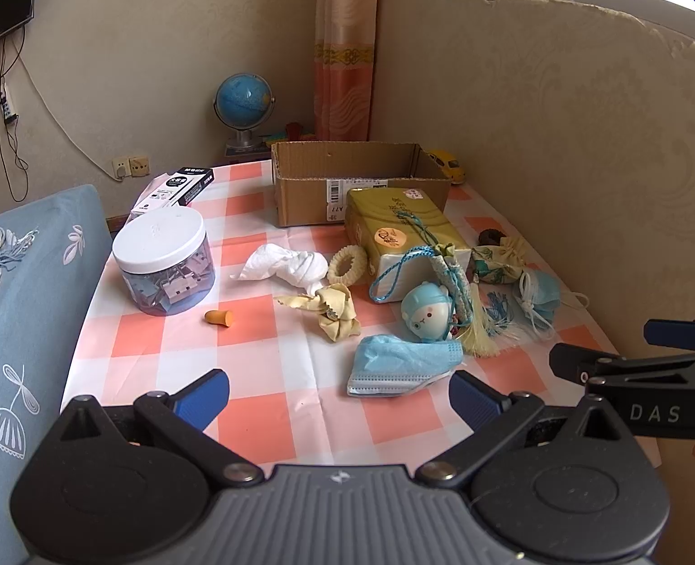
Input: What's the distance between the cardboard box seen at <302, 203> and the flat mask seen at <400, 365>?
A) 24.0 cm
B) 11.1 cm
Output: A)
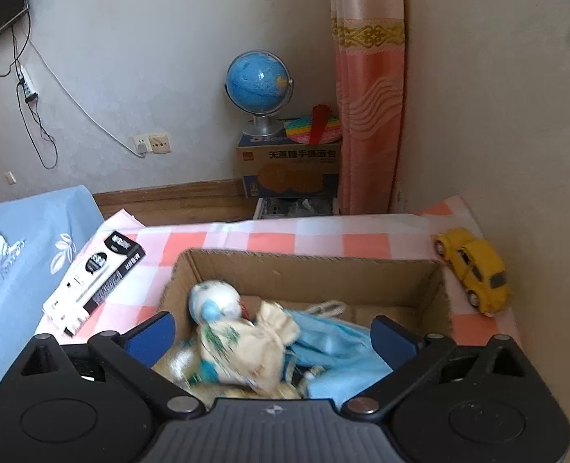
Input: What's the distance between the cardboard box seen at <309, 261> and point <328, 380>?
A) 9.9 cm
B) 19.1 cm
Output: A)
